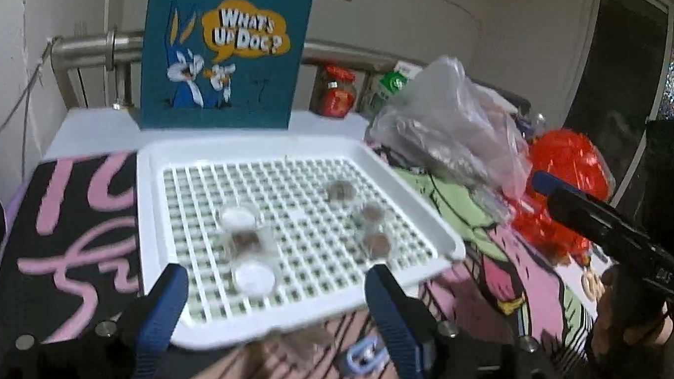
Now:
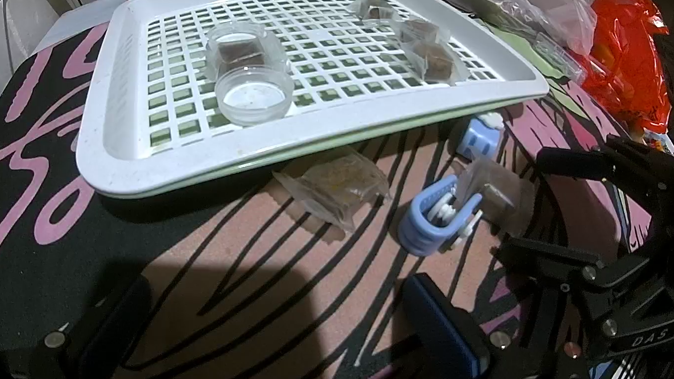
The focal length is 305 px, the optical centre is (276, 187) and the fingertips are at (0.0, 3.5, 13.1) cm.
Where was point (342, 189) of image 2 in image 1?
[307, 343]
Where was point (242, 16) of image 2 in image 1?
[239, 185]
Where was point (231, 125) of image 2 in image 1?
[240, 296]
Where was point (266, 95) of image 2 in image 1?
[263, 277]
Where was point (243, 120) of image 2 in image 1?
[248, 295]
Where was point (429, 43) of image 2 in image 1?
[375, 233]
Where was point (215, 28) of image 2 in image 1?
[222, 201]
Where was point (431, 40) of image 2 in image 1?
[376, 229]
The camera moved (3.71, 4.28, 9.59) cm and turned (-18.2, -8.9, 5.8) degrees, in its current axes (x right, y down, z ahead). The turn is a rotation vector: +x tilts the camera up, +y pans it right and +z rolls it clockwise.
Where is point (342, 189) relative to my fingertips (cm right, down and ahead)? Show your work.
Same point in image 1: (307, 343)
Lens distortion: too large to triangulate
Depth: about 12.4 cm
Right of the camera = (x - centre x) * depth / focal length = (342 - 276) * 12.4 / 305 = 2.7 cm
Down from the camera = (y - centre y) * depth / focal length = (189 - 187) * 12.4 / 305 = 0.1 cm
Offset = (right, down, depth) - fingertips = (2.7, 0.1, 12.4) - (0.0, 3.5, 13.1) = (2.7, -3.4, -0.7) cm
Between the fingers? no
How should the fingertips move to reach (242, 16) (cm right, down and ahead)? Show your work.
Same point in image 1: (239, 185)
Lens distortion: too large to triangulate
Depth: about 24.6 cm
Right of the camera: about -3.2 cm
Down from the camera: about -15.6 cm
Offset = (right, down, depth) - fingertips = (-3.2, -15.6, 24.6) - (0.0, 3.5, 13.1) = (-3.2, -19.1, 11.5) cm
Between the fingers? no
